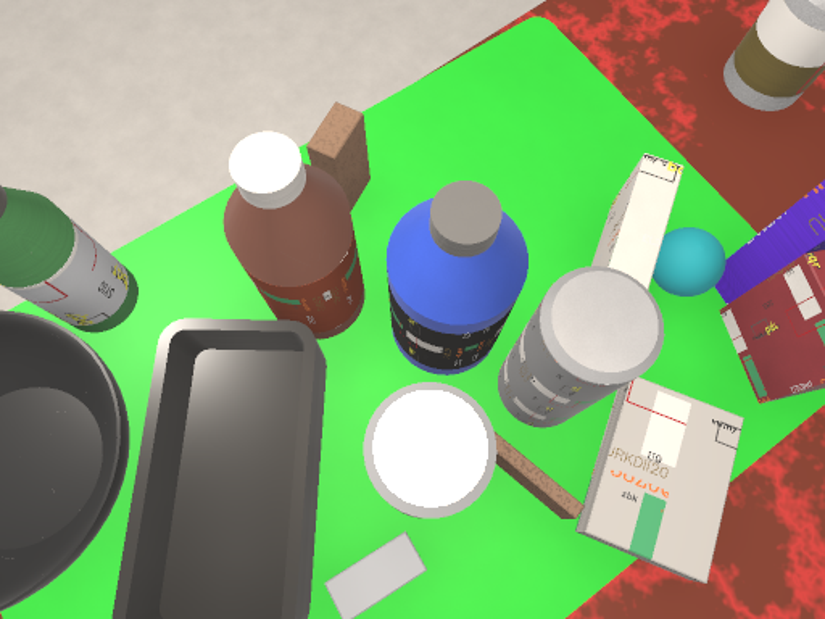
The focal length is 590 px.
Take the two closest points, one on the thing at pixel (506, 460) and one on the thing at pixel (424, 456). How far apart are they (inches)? 0.3 inches
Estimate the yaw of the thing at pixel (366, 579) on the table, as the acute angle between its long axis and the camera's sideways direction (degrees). 31°
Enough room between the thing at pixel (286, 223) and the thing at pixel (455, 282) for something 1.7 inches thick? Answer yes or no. No
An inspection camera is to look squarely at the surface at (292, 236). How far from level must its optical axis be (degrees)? 30°
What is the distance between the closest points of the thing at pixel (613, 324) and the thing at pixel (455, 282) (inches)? 0.4 inches
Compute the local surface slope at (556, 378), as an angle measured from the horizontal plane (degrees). 90°
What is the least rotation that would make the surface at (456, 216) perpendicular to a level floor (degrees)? 90°
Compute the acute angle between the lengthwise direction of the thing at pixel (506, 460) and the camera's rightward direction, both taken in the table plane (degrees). 40°
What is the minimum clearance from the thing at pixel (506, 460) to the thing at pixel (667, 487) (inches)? 0.3 inches
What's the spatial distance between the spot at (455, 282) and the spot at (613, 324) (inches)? 2.7 inches
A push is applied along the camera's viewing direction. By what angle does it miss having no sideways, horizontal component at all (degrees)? 19°
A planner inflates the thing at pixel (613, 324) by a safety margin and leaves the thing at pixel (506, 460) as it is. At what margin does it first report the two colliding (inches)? 0.8 inches
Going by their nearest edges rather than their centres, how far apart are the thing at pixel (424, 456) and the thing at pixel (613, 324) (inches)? 1.5 inches
